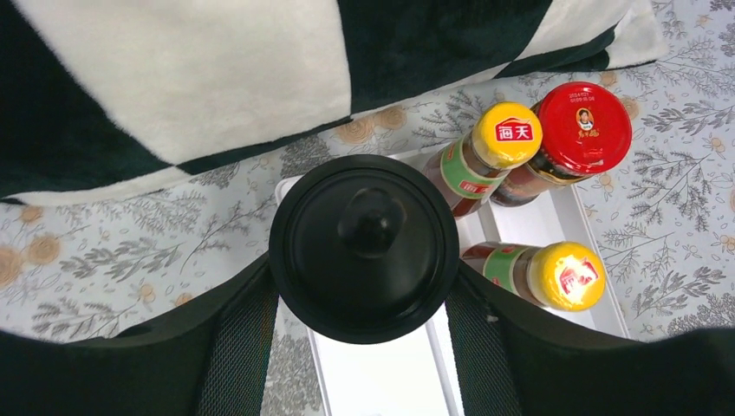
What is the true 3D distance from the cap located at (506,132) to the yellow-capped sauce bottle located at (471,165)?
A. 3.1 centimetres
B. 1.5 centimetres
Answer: A
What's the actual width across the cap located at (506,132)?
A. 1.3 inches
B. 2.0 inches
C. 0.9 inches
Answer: A
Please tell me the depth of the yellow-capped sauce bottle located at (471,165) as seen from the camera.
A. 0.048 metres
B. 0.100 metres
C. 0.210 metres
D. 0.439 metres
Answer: C
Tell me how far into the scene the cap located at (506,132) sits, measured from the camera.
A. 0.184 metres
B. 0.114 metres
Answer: A
